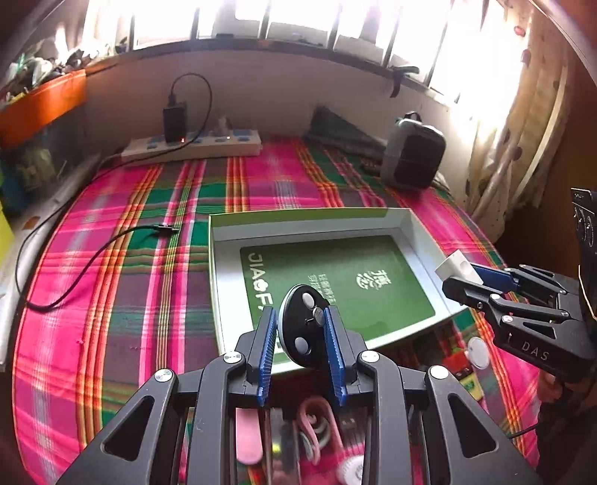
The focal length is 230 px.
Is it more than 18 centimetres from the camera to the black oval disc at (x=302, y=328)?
no
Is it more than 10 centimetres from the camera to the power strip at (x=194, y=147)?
yes
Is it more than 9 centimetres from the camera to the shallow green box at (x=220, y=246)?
yes
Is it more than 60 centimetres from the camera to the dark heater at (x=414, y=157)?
no
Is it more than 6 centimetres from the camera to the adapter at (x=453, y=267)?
yes
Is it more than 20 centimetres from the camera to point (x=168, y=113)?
yes
